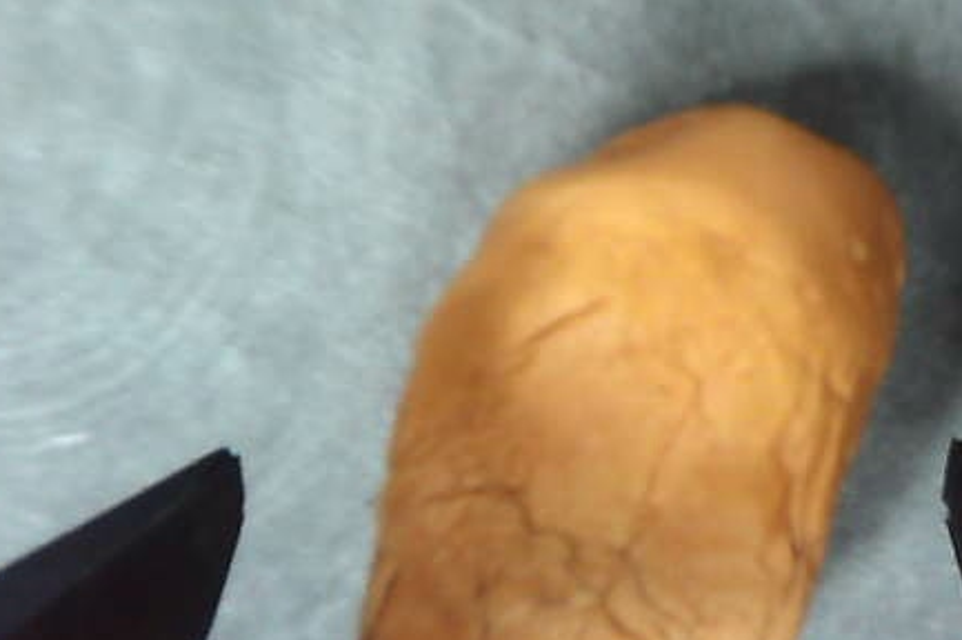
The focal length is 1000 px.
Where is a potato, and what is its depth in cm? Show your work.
Position in the image: (656, 352)
Opposite edges: (409, 386), (828, 525)
Size in pixels = sqrt((828 - 409)**2 + (525 - 386)**2) = 441 px
Real size ~ 4.5 cm
Depth = focal length * real size / size in pixels = 1000 * 4.5 / 441 = 10.2 cm
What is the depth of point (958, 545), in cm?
11.9
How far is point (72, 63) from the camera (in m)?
0.168
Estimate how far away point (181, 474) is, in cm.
11.3
